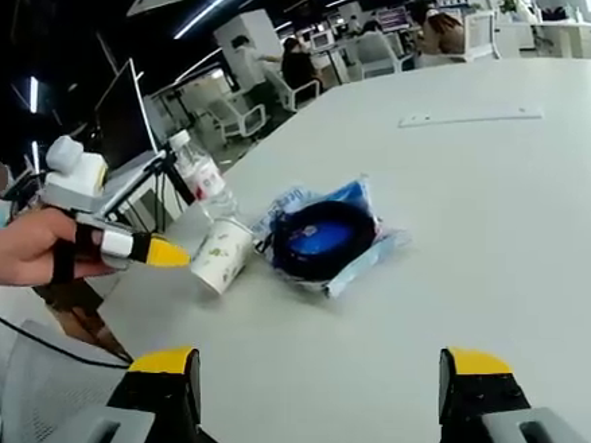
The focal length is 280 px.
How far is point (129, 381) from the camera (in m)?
0.072
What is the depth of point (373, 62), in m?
2.374
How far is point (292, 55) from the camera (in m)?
2.849
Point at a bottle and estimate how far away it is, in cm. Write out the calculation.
Pixel: (198, 171)
Opposite edges: (188, 186), (217, 167)
Apparent size = √((217 - 188)² + (186 - 167)²) = 35 px
Real size ≈ 5.4 cm
Depth = focal length · real size / apparent size = 280 · 5.4 / 35 = 43.2 cm
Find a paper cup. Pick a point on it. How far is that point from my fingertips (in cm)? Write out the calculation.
Where the fingertips would meet: at (335, 341), depth ≈ 12.8 cm
Paper cup: at (220, 259), depth ≈ 31.2 cm
Ahead = object depth - fingertip depth = 31.2 - 12.8 = 18.4 cm
Right of the fingertips ≈ -11.7 cm
Down from the fingertips ≈ -1.6 cm
Distance = √(ahead² + right² + down²) = √(18.4² + (-11.7)² + (-1.6)²) = 21.9 cm
